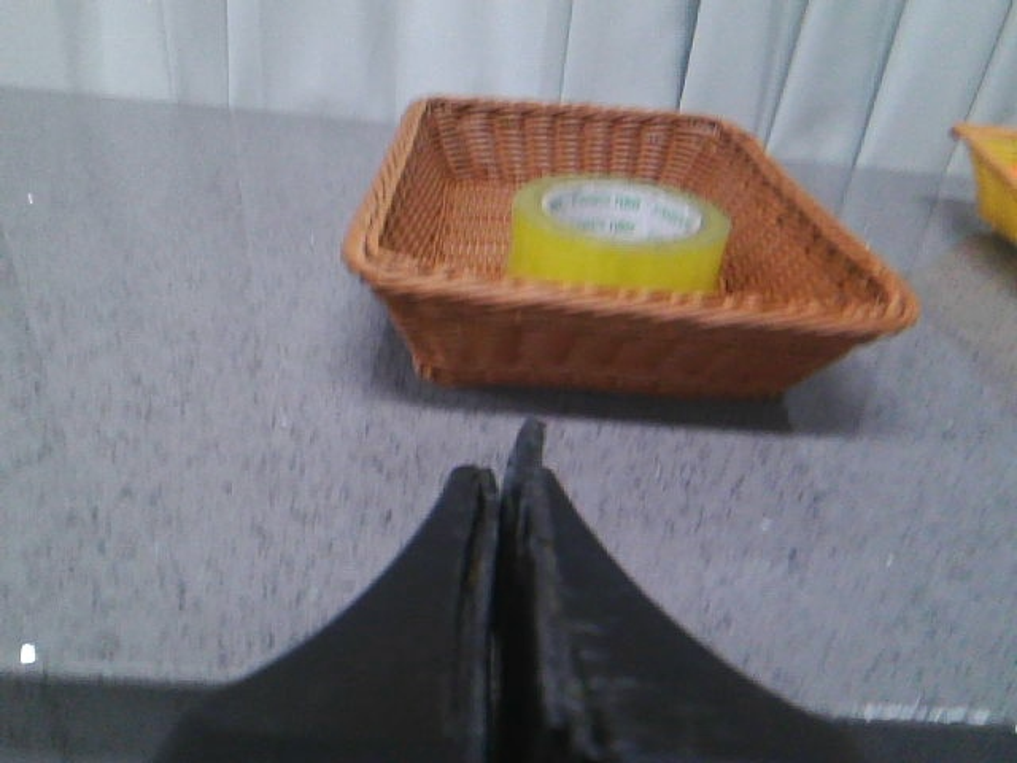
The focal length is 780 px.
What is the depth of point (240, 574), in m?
0.247
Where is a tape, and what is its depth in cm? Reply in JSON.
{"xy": [583, 213], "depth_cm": 43.0}
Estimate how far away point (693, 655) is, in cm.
7.1
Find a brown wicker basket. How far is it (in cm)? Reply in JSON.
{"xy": [580, 345], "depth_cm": 32.0}
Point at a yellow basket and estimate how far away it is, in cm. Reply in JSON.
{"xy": [993, 143], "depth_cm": 60.0}
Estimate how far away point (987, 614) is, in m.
0.261
